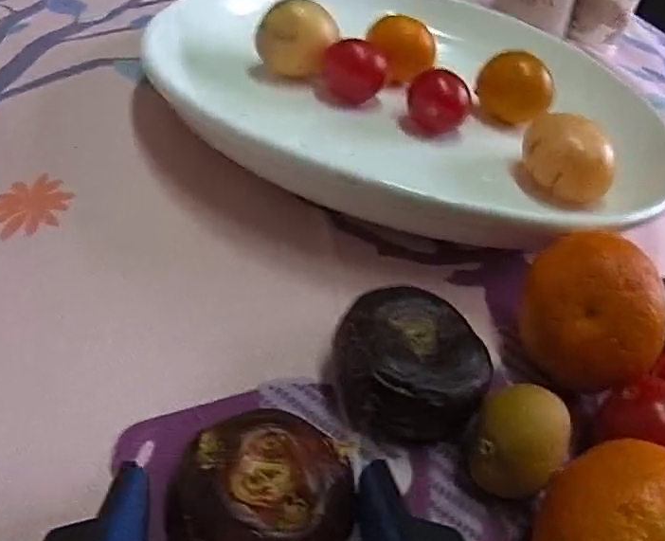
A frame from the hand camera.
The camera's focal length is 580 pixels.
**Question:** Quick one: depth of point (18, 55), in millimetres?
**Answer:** approx. 278 mm

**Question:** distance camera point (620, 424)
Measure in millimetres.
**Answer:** approx. 136 mm

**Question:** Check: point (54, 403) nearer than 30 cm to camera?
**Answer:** yes

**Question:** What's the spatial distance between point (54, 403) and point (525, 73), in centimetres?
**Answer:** approx. 24.2 cm

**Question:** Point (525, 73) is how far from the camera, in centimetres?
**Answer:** approx. 25.8 cm

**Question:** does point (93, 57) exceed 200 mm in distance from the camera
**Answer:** yes

